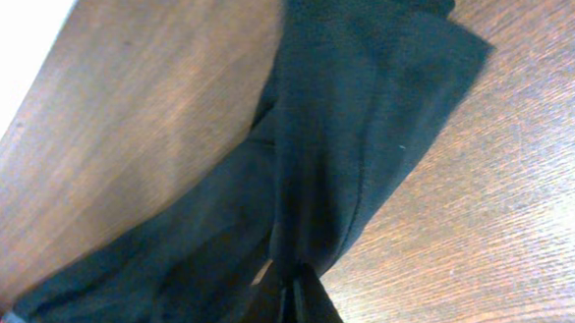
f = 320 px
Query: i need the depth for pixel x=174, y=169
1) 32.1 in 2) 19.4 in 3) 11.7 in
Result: 3) 11.7 in
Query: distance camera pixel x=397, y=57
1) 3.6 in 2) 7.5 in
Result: 2) 7.5 in
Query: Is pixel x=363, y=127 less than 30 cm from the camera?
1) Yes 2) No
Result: 1) Yes
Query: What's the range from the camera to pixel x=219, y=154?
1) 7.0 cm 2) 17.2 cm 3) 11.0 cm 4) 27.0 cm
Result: 4) 27.0 cm
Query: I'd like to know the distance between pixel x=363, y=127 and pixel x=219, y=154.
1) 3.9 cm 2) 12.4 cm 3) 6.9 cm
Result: 2) 12.4 cm
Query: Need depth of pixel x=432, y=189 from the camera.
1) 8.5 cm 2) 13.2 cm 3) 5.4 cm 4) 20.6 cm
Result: 4) 20.6 cm
